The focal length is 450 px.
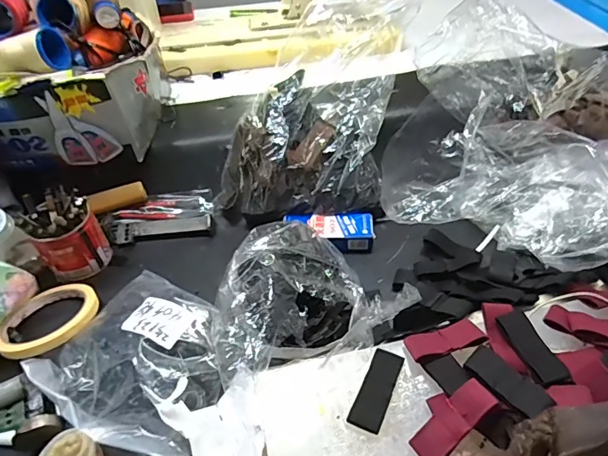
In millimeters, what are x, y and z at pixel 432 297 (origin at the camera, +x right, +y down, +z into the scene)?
(128, 69, 443)

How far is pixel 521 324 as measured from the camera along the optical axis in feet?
1.23

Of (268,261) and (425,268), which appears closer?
(268,261)

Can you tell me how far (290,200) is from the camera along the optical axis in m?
0.54

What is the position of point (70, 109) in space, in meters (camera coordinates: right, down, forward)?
(-0.240, -0.123, 0.484)

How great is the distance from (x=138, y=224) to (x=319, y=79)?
1.045 feet

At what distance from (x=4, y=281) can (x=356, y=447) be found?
1.227ft

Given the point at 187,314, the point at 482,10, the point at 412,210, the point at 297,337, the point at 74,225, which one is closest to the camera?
the point at 297,337

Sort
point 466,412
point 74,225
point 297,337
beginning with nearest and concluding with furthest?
point 466,412 < point 297,337 < point 74,225

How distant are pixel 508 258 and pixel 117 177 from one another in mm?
475

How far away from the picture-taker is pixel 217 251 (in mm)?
552

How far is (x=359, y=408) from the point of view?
34.1 cm

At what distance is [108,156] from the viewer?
1.761 ft

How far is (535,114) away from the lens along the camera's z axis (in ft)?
1.87

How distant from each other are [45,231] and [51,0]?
28.2 centimetres

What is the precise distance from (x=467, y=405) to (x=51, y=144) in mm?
488

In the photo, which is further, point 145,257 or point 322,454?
point 145,257

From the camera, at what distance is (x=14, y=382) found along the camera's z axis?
0.42 meters

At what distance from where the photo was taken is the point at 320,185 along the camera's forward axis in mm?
528

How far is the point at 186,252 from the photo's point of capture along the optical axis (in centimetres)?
54.7

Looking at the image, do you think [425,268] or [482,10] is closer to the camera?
[425,268]

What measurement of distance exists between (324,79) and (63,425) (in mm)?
512

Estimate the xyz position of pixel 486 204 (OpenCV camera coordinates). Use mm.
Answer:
(216, -28, 523)
